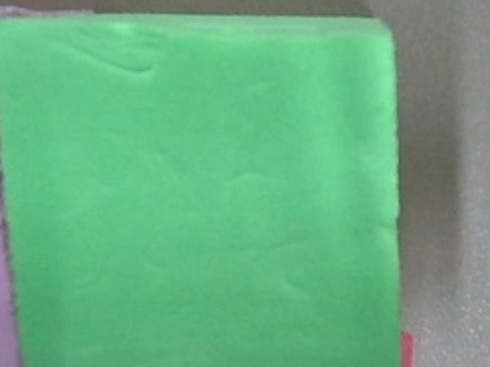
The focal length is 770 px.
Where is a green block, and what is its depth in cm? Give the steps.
Position in the image: (203, 165)
Opposite edges: (6, 211), (397, 207)
Size in pixels = √((397 - 6)² + (211 - 207)²) = 391 px
True size ≈ 5.9 cm
Distance = focal length · true size / size in pixels = 770 · 5.9 / 391 = 11.6 cm
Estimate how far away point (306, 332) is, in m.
0.12
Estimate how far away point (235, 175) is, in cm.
11.5
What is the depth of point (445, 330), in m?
0.18
